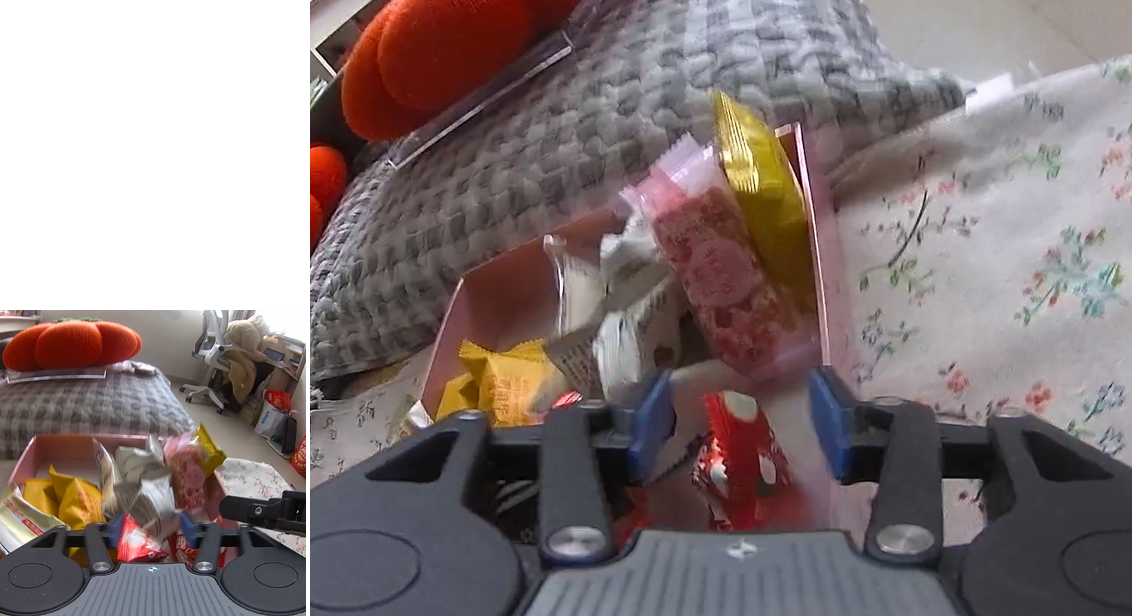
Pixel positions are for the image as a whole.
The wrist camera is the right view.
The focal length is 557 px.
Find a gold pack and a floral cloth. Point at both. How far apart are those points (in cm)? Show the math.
Gold pack: pixel (763, 176), depth ≈ 20.3 cm
Floral cloth: pixel (1117, 265), depth ≈ 19.0 cm
Gap across the image ≈ 15.0 cm
Depth gap = 20.3 − 19.0 = 1.3 cm
Total distance = √(gap across the image² + depth gap²) = √(15.0² + 1.3²) = 15.1 cm
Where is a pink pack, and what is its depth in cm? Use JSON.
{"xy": [725, 280], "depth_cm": 21.8}
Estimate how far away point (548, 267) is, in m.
0.330
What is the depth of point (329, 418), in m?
0.394
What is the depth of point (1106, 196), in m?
0.211
